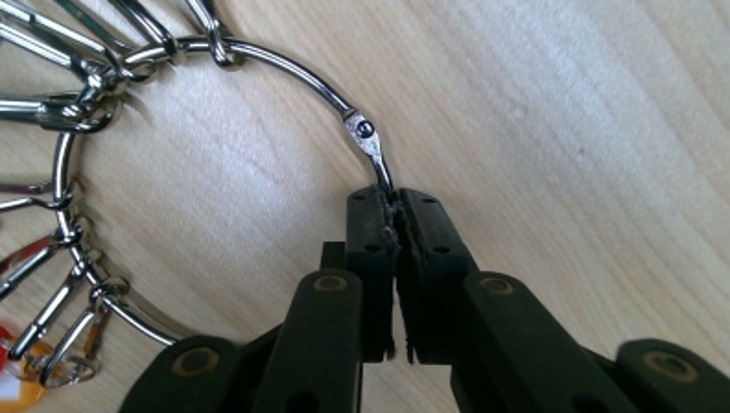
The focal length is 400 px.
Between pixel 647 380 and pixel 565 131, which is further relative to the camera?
pixel 565 131

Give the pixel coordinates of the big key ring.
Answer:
(271, 63)

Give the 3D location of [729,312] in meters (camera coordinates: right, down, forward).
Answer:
(0.113, 0.033, 0.126)

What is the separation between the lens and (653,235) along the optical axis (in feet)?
0.382

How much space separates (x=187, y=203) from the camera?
4.26 inches

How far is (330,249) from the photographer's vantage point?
0.292ft

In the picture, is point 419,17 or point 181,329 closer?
point 419,17

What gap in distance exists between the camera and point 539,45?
99mm

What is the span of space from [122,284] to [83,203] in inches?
1.00

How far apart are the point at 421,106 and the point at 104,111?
79mm

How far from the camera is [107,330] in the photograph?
120 mm

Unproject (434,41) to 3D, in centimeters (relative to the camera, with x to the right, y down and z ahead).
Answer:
(1.7, -4.0, 9.7)

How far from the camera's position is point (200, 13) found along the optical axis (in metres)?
0.092

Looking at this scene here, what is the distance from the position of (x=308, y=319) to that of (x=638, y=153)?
3.92 inches

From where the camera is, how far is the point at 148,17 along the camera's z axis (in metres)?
0.092

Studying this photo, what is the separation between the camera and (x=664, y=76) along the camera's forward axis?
0.102 meters

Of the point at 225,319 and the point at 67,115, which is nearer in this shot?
the point at 67,115

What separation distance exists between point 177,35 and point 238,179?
0.038 metres
